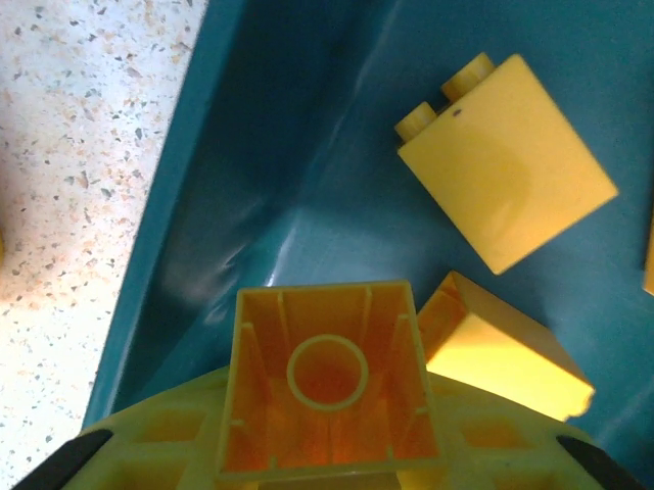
- Is it the surface at (67, 311) or the surface at (512, 248) that's farther from the camera?
- the surface at (67, 311)
- Which one is closer up, the surface at (159, 298) or the surface at (292, 279)?
- the surface at (159, 298)
- How far away does the surface at (329, 308) sit from the point where this was shot (mm)?
- 83 millimetres
- How far is the surface at (611, 44) from me, looking through this camera (mm)?
- 106 millimetres
- I want to know how far the surface at (652, 380) is from the camera. Use mm.
- 128 millimetres
- In the actual world, the surface at (292, 279) is how far from the surface at (652, 380) (mm)?
- 123 millimetres
